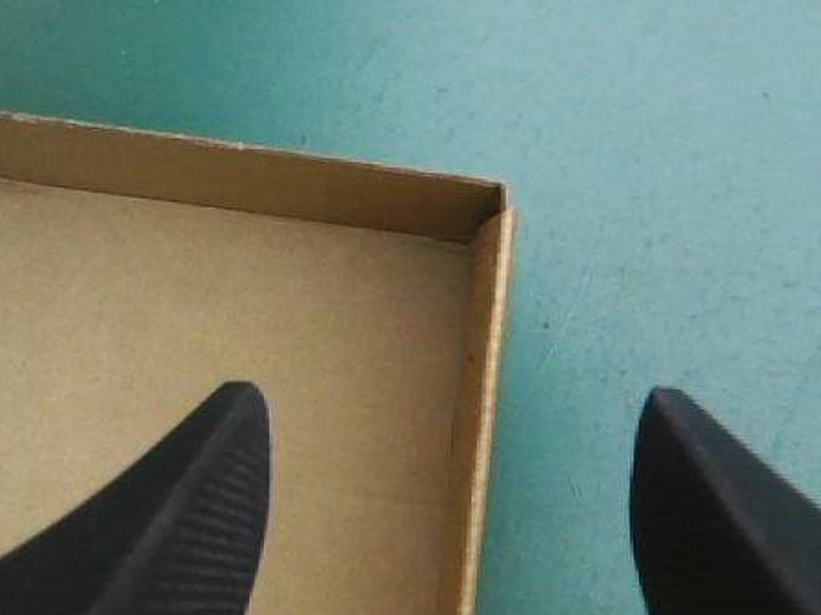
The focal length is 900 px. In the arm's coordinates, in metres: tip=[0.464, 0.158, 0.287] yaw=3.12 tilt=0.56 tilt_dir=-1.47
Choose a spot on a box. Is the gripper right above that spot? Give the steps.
Box: at (131, 292)
Where the gripper would land: (478, 414)
Offset right in the image ~ -0.124 m
Offset up in the image ~ 0.038 m
Image right, in the arm's axes = (cos(yaw), sin(yaw)) = (cos(3.12), sin(3.12)) = (-1.000, 0.022)
Image up, in the arm's axes = (-sin(yaw), cos(yaw)) = (-0.022, -1.000)
Move = offset right * image right + offset up * image up = -0.124 * (-1.000, 0.022) + 0.038 * (-0.022, -1.000) = (0.123, -0.041) m
Target = tip + move = (0.464, 0.158) + (0.123, -0.041) = (0.587, 0.117) m
Length of the move = sqrt(0.123**2 + (-0.041)**2) = 0.130 m
Lined up (within 0.02 m)? 0.130 >= 0.02, so no
